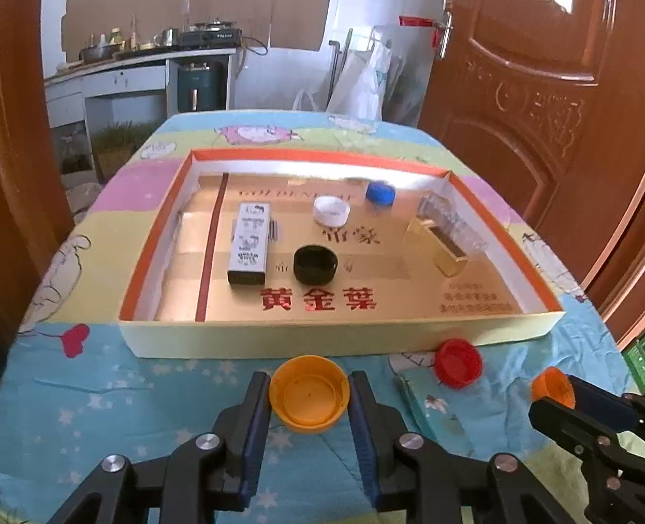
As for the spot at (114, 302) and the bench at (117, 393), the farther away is the spot at (114, 302).
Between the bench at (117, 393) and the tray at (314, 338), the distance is 11.0 cm.
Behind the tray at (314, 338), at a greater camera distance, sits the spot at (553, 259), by 16.0 cm.
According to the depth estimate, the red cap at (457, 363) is 17.1 cm from the camera.
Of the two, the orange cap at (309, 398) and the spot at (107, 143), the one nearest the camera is the orange cap at (309, 398).
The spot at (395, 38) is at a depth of 168.2 cm.
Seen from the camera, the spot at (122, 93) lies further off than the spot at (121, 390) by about 125.3 cm.
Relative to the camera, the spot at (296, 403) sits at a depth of 10.8 cm.
